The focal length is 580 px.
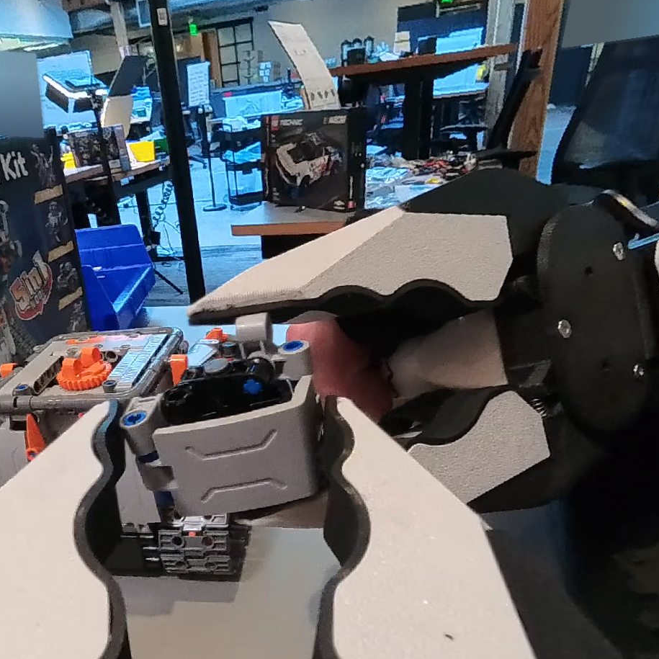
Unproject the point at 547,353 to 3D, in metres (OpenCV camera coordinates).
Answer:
(0.063, 0.010, 0.196)

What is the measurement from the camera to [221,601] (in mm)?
282

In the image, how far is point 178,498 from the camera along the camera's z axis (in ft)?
0.40

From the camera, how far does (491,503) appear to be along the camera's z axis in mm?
169

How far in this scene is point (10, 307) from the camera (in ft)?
1.45

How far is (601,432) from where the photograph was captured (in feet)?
0.66

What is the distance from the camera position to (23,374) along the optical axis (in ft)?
0.95

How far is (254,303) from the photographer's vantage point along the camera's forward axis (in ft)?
0.45

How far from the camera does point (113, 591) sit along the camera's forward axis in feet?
0.24

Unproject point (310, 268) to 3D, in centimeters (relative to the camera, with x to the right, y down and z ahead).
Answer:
(-0.7, -1.4, 14.8)

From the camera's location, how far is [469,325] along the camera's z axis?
209 millimetres
